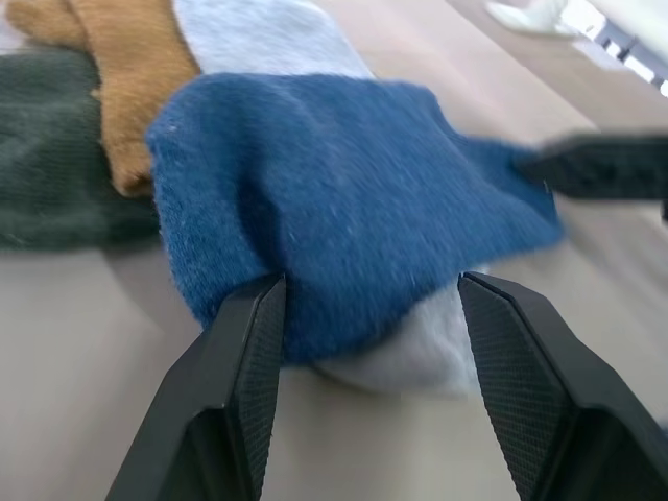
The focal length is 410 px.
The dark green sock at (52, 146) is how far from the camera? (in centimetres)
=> Approximately 11.6 centimetres
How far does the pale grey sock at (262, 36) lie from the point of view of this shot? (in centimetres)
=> Approximately 17.7 centimetres
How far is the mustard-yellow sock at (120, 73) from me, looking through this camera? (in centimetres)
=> Approximately 13.9 centimetres
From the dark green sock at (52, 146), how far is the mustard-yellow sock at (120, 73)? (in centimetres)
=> Approximately 3.9 centimetres
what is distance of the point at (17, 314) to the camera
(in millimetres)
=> Approximately 98 millimetres
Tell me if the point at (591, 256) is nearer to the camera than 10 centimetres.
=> No
